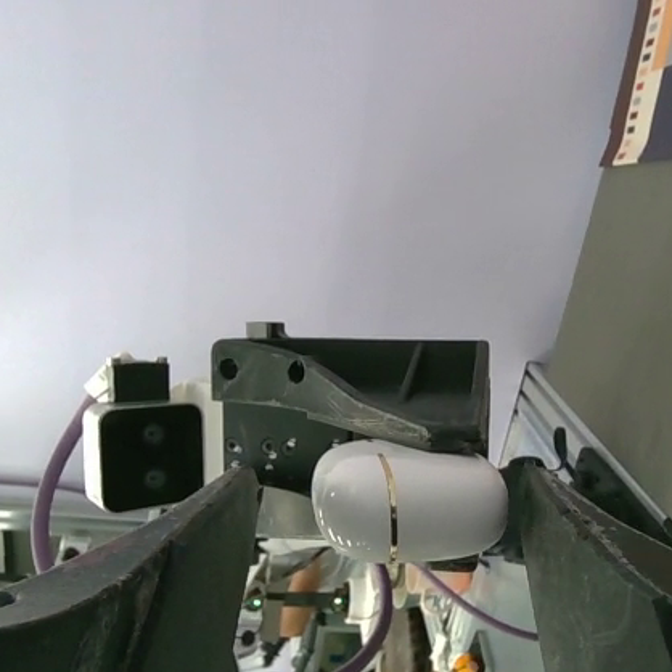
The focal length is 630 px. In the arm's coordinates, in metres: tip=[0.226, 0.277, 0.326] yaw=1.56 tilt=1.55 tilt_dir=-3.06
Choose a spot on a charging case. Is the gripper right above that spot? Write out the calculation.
Charging case: pixel (389, 502)
Spot straight below the gripper: (389, 476)
Gap right in the image ≈ 0.005 m
Gap up in the image ≈ -0.009 m
Image right, in the arm's axes = (cos(yaw), sin(yaw)) = (cos(1.56), sin(1.56)) = (0.011, 1.000)
Image up, in the arm's axes = (-sin(yaw), cos(yaw)) = (-1.000, 0.011)
Move = gap right * image right + gap up * image up = 0.005 * (0.011, 1.000) + (-0.009) * (-1.000, 0.011) = (0.009, 0.005) m
Target = tip + move = (0.226, 0.277) + (0.009, 0.005) = (0.235, 0.282) m
Distance to move = sqrt(0.009^2 + 0.005^2) = 0.010 m
Lined up (within 0.02 m)? 0.010 < 0.02, so yes
